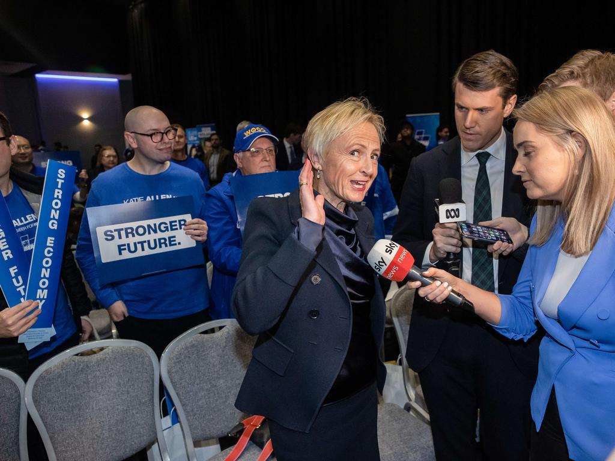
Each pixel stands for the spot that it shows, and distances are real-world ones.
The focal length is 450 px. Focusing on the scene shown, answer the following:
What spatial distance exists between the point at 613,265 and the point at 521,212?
2.08ft

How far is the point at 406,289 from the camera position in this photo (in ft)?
8.73

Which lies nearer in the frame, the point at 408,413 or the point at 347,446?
the point at 347,446

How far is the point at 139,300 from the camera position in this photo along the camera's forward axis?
261 centimetres

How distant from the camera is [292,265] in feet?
4.06

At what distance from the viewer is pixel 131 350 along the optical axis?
6.72 ft

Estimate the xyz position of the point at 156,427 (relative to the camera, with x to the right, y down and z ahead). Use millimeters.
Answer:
(-718, 935, 2125)

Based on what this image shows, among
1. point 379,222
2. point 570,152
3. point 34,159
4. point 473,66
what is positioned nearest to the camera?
point 570,152

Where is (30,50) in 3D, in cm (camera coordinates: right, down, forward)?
(-867, -565, 1399)

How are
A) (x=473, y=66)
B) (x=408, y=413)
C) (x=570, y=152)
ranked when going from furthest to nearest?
1. (x=408, y=413)
2. (x=473, y=66)
3. (x=570, y=152)

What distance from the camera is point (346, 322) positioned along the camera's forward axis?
4.69 ft

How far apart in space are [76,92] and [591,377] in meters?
19.7

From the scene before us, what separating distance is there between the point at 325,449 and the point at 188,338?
94cm

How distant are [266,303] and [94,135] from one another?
19.0 metres

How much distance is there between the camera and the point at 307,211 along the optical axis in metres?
1.31

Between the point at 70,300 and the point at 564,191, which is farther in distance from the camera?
the point at 70,300

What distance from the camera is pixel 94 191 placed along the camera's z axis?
2598mm

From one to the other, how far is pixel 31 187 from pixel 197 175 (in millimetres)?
987

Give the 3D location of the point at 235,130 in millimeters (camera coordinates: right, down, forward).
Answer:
(-2033, -2832, 12664)

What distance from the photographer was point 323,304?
1409 mm

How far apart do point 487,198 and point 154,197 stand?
6.04ft

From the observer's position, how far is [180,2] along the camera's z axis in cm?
1386

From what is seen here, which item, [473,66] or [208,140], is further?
[208,140]
